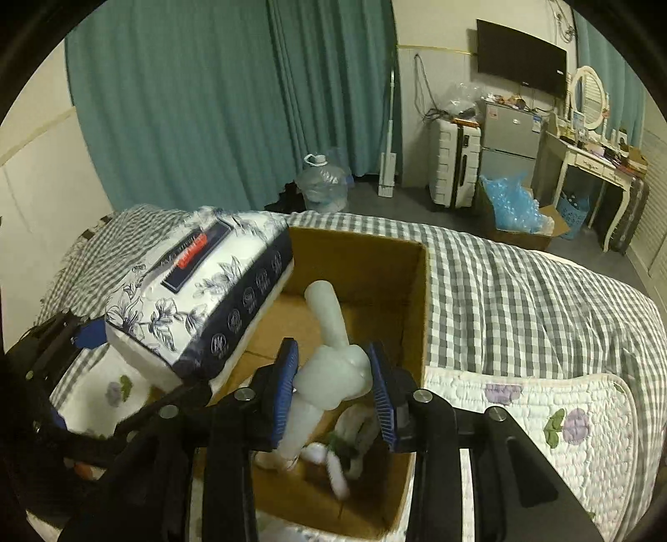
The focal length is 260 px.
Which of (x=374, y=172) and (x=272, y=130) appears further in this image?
(x=374, y=172)

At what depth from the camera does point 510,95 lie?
3.547 ft

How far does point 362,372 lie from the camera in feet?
0.350

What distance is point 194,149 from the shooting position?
101.1cm

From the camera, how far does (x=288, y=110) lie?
166.4 cm

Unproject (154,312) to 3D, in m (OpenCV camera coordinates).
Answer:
(-0.081, 0.015, 0.095)

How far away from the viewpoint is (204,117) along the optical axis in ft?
3.287

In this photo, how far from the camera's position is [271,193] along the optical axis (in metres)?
1.756

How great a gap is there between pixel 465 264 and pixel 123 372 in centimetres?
51.0

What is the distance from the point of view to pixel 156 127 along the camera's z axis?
76.2 cm

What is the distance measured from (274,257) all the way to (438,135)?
155.1cm

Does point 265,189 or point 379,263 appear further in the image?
point 265,189

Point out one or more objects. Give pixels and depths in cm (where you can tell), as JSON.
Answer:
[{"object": "open cardboard box", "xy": [417, 292]}, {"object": "bed", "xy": [520, 283], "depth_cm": 28.1}]

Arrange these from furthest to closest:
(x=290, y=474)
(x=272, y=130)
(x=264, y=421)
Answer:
(x=272, y=130)
(x=290, y=474)
(x=264, y=421)

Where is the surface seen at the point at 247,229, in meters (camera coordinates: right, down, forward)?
(-0.049, -0.029, 0.139)

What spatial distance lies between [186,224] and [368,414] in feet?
0.655

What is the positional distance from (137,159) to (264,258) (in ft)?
3.523

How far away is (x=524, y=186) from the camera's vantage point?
1.222 meters
